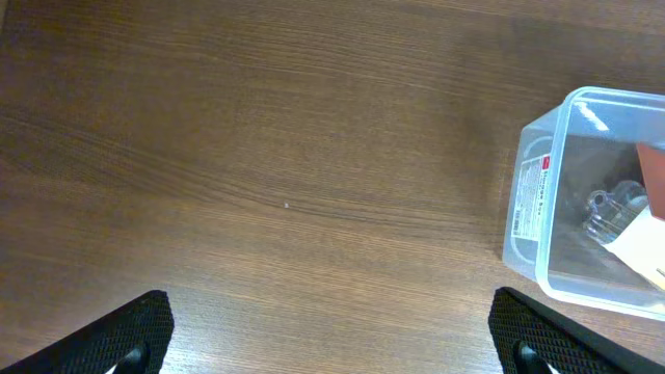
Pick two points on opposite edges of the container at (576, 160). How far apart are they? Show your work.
Physical span ≈ 18.3 cm
Opposite edges: (583, 87), (583, 304)
Apparent span = 304 - 87 = 217 px
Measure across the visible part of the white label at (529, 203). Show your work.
Physical span ≈ 7.8 cm
Opposite edges: (525, 238), (536, 158)
Apparent span = √((536 - 525)² + (238 - 158)²) = 81 px
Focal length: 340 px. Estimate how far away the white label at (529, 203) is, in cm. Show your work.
Distance from the camera = focal length × physical span / apparent span = 340 × 7.8 / 81 = 32.7 cm
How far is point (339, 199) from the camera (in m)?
0.395
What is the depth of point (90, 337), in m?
0.066
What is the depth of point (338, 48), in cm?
40.7
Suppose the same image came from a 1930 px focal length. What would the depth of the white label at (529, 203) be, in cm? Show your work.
Distance from the camera = focal length × physical span / apparent span = 1930 × 7.8 / 81 = 185.9 cm
